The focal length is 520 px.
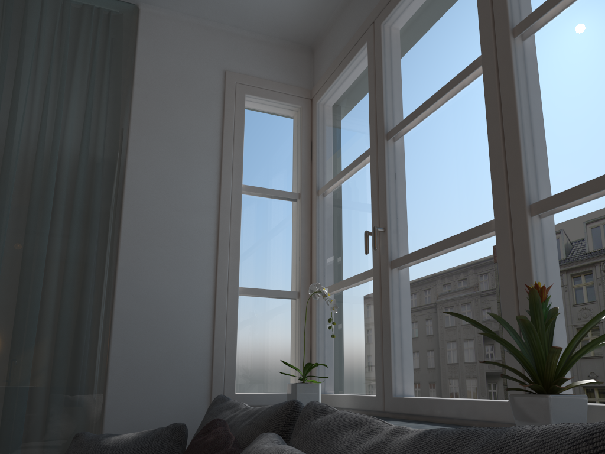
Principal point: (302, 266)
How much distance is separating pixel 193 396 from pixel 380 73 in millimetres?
1622

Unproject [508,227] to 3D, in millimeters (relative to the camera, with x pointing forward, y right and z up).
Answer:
(1418, 559, 104)

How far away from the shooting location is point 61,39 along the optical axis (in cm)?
246

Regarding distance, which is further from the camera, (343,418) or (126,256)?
(126,256)

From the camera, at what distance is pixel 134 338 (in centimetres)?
230

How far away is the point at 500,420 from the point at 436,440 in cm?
74

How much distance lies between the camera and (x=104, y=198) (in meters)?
2.38

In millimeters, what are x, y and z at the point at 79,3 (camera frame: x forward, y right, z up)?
(2525, -1078, 1271)

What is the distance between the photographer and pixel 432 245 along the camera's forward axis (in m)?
1.76

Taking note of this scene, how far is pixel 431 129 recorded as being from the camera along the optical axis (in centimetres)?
2613

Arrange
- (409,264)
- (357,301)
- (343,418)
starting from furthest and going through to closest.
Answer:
1. (357,301)
2. (409,264)
3. (343,418)

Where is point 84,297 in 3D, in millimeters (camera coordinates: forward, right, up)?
(2262, -945, -133)

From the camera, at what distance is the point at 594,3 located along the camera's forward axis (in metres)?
21.6

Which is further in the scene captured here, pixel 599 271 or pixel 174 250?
pixel 599 271

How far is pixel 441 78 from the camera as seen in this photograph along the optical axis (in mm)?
25267

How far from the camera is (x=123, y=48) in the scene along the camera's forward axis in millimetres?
2562

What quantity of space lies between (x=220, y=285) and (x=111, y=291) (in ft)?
1.60

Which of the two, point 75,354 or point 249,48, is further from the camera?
point 249,48

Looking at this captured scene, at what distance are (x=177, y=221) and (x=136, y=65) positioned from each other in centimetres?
81

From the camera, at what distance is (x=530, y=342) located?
39.6 inches

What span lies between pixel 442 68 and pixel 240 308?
54.0ft

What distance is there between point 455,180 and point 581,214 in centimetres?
591

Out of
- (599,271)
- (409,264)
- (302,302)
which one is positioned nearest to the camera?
(302,302)
